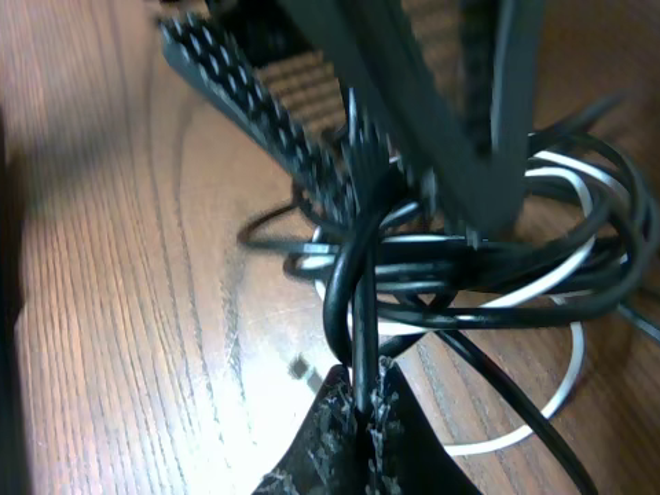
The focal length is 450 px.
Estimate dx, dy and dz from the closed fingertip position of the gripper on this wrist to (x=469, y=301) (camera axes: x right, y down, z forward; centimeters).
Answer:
(5.2, -1.3, 8.2)

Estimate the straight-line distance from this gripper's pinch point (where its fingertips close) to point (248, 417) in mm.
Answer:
120

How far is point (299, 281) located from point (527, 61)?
0.509 feet

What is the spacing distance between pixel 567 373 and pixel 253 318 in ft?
0.447

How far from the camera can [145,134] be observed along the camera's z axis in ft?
0.956

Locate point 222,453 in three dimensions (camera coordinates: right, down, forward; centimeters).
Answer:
(-4.7, 9.1, 20.0)

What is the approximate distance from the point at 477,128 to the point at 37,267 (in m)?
0.299

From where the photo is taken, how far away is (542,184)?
0.574ft

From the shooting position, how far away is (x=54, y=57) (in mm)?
365

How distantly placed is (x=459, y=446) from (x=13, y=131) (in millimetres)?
384

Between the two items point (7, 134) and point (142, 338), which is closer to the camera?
point (142, 338)

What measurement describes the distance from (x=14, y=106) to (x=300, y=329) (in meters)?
0.321

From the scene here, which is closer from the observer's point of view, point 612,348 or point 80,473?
point 612,348

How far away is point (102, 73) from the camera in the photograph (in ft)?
1.087

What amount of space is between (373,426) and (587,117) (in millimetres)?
176

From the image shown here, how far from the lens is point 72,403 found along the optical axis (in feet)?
0.792

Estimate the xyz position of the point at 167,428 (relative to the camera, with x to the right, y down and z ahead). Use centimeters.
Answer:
(-7.7, 8.6, 21.5)

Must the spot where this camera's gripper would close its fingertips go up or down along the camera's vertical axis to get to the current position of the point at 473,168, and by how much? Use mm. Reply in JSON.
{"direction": "up", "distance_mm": 48}

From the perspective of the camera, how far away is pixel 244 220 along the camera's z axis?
23.7cm

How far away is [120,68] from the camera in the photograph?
325 mm

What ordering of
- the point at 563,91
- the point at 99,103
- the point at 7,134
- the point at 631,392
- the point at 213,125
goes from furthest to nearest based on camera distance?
the point at 7,134, the point at 99,103, the point at 213,125, the point at 563,91, the point at 631,392

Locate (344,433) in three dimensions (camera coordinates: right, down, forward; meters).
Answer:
(0.002, 0.027, 0.066)

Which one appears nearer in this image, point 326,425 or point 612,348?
point 326,425

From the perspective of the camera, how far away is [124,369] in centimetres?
23.6

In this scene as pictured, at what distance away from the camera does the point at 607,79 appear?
18.6 centimetres

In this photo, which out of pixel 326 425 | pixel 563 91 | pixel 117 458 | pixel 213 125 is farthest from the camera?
pixel 213 125

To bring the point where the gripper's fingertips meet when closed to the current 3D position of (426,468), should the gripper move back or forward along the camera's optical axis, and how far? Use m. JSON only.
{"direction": "back", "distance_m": 0.038}
